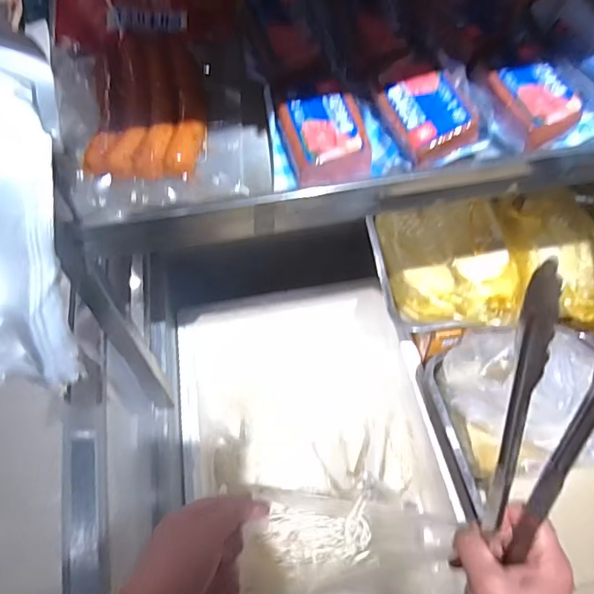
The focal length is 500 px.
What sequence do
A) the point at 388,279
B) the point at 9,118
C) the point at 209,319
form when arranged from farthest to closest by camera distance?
the point at 209,319, the point at 388,279, the point at 9,118

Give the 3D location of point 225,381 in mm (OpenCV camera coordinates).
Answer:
(-136, 162, 955)

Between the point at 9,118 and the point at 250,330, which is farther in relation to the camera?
the point at 250,330

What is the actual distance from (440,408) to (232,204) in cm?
49.7

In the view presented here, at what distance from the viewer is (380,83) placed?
0.472 metres

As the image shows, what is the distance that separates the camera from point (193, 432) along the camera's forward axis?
0.816 m

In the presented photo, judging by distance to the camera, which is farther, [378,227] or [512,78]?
[378,227]

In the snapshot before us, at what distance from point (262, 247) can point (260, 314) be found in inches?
5.08

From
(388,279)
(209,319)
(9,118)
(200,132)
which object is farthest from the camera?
(209,319)

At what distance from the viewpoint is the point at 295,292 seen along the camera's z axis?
38.71 inches

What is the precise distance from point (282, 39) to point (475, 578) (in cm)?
49.0

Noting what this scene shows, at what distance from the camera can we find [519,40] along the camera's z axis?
0.519 metres

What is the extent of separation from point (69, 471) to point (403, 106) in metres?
0.484

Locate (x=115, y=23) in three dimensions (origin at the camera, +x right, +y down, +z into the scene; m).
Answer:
(-0.191, -0.287, 0.526)

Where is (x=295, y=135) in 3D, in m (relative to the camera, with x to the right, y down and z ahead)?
(-0.002, -0.145, 0.452)

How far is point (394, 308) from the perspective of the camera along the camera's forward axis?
0.799 metres

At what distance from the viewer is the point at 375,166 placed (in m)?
0.456

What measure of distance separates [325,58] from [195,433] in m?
0.591

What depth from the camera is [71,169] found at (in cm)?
46.0

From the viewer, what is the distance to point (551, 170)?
2.660 ft

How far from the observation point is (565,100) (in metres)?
0.466

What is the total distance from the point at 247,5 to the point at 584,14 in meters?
0.324

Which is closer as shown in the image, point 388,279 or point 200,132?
point 200,132
